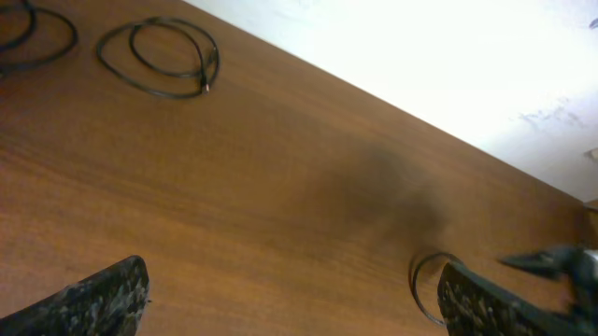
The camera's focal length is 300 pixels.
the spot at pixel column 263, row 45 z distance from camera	63 cm
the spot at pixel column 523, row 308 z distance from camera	7 cm
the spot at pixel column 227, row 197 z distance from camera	45 cm
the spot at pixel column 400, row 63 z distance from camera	64 cm
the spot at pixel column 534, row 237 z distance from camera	73 cm
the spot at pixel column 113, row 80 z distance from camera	45 cm
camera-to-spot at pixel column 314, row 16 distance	58 cm
